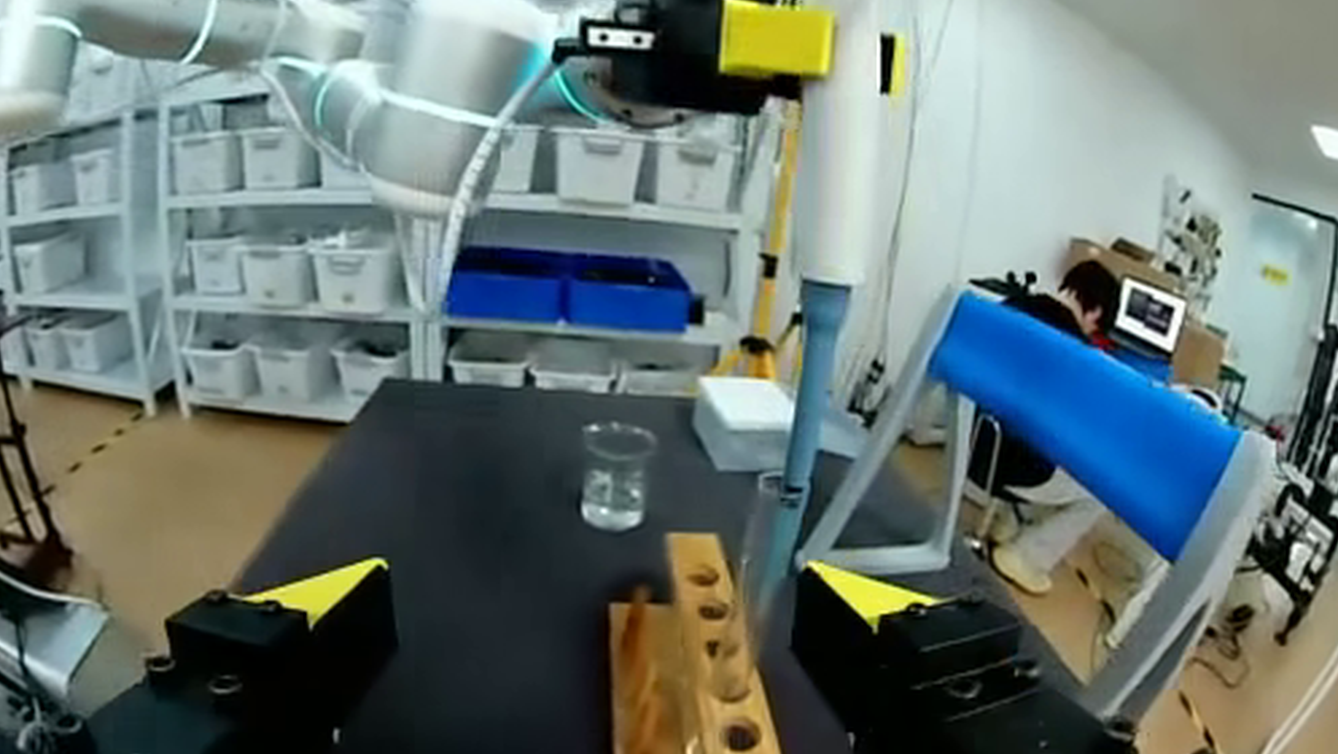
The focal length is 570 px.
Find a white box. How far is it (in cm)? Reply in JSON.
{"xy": [596, 160], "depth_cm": 169.2}
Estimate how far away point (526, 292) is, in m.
1.85
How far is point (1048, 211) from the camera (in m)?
2.34
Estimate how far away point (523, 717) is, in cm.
30.7
